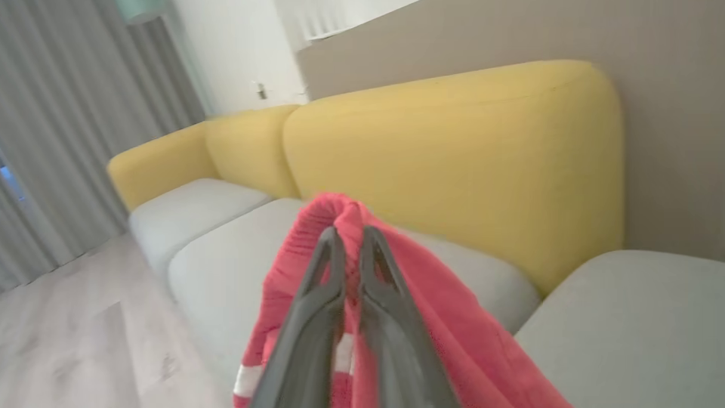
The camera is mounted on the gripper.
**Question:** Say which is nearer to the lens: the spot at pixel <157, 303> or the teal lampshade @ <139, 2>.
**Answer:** The spot at pixel <157, 303>

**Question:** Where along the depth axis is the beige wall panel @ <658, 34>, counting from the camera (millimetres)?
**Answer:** 706mm

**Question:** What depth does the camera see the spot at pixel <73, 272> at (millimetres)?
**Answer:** 2519mm

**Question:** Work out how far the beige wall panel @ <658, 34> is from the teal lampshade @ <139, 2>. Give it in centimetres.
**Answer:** 293.7cm

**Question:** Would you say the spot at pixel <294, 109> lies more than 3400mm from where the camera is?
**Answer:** No

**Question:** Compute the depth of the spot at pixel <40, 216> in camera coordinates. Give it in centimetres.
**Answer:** 268.1cm

